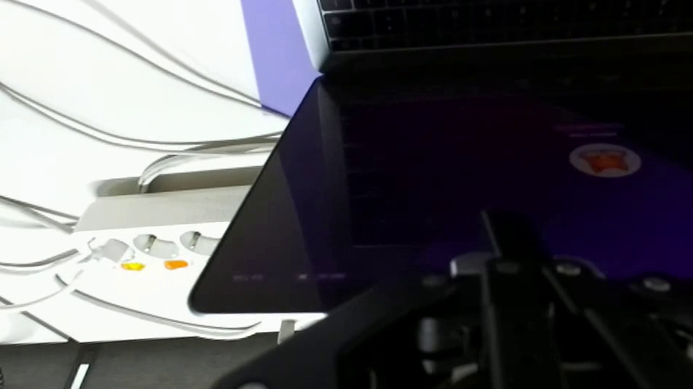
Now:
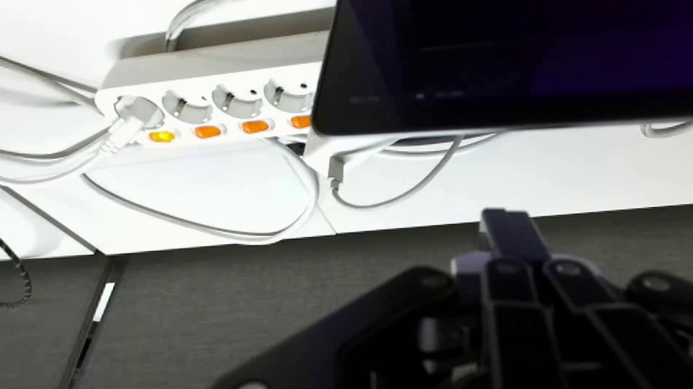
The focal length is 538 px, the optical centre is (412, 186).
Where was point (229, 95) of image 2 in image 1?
[197, 234]
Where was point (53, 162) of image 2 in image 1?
[29, 272]
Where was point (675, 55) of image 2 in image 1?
hidden
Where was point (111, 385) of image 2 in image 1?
out of view
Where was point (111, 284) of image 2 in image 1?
[85, 365]
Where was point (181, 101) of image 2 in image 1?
[151, 237]
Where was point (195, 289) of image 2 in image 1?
[165, 379]
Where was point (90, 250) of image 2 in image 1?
[64, 338]
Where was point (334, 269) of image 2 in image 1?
hidden
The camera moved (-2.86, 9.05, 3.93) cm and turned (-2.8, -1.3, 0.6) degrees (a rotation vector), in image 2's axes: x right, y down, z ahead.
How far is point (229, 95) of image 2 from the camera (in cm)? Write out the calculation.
Same point in image 1: (197, 234)
Lens distortion: small
Without the rotation = (197, 234) rotated by (2.8, 1.3, -0.6) degrees = (212, 209)
Shift in y = 209 - 95 = 114 px
Pixels from centre = 209 - 186 = 23 px
Depth = (focal length · move down - pixels from centre · move ahead) / shift = (538 · 9.05 - 23 · 3.93) / 114 = (4868.9 - 90.39) / 114 = 4778.51 / 114 = 41.9 cm
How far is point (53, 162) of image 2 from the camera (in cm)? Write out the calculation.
Same point in image 1: (29, 272)
Lens distortion: small
Without the rotation = (29, 272) rotated by (2.8, 1.3, -0.6) degrees = (50, 248)
Shift in y = 248 - 162 = 86 px
Pixels from centre = 248 - 186 = 62 px
Depth = (focal length · move down - pixels from centre · move ahead) / shift = (538 · 9.05 - 62 · 3.93) / 86 = (4868.9 - 243.66) / 86 = 4625.24 / 86 = 53.8 cm
